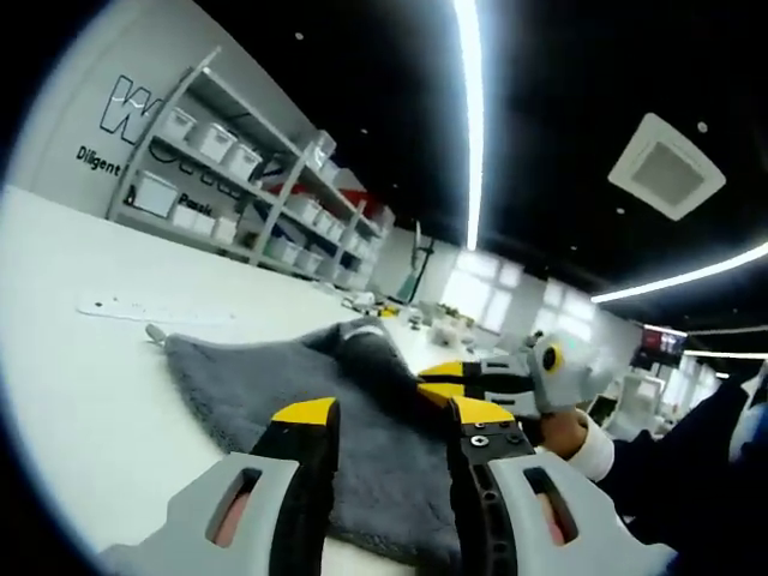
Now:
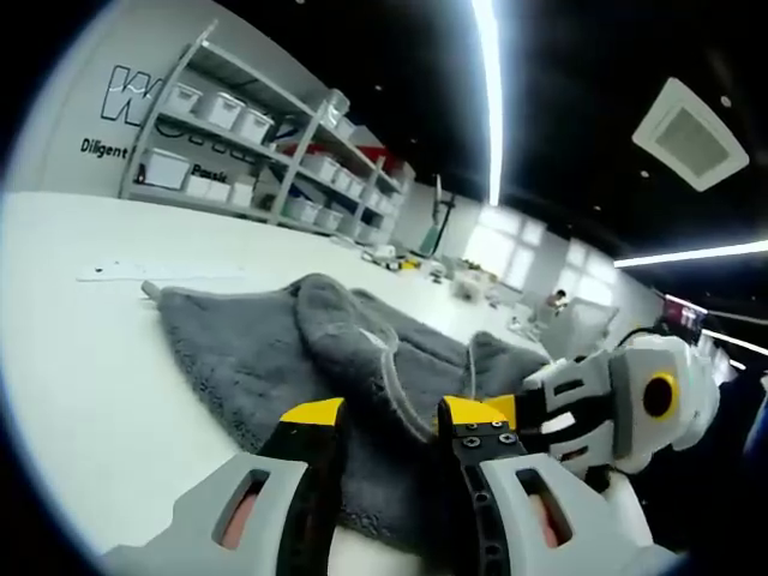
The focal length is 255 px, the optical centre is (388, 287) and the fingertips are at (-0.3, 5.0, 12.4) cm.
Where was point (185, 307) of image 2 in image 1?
[193, 356]
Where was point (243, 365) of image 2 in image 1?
[255, 415]
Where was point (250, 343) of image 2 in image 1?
[258, 394]
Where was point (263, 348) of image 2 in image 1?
[270, 399]
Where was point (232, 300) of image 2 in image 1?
[235, 351]
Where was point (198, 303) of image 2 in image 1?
[204, 352]
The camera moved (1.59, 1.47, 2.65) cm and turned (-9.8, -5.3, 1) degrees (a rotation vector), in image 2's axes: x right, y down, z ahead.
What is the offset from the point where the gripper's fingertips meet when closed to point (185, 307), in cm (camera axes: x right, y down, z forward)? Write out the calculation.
Match in image 1: (193, 356)
Lens distortion: large, but it mostly cancels out here
Corrected for the turn = (193, 356) rotated by (9.8, 5.3, -1) degrees = (234, 311)
Shift in x = 234 − 185 = 49 px
Pixels from centre = 234 − 388 = -154 px
Depth = (focal length × move right − pixels from centre × move ahead) / shift = (255 × 1.59 − (-154) × 2.65) / 49 = (405.45 − (-408.1)) / 49 = 813.55 / 49 = 16.6 cm
Right of the camera ≈ -17.4 cm
Down from the camera ≈ 1.8 cm
From the fingertips = (right, down, depth) − fingertips = (-17.4, 1.8, 16.6) − (-0.3, 5.0, 12.4) = (-17.1, -3.2, 4.2) cm
Is that point where the fingertips would close? no
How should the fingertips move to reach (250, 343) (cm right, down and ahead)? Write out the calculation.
Match in image 1: (258, 394)
Lens distortion: too large to triangulate
Depth ≈ 17.3 cm
Right of the camera ≈ -10.7 cm
Down from the camera ≈ 4.4 cm
From the fingertips = (right, down, depth) − fingertips = (-10.7, 4.4, 17.3) − (-0.3, 5.0, 12.4) = (-10.4, -0.6, 4.9) cm
Is that point where the fingertips would close? no
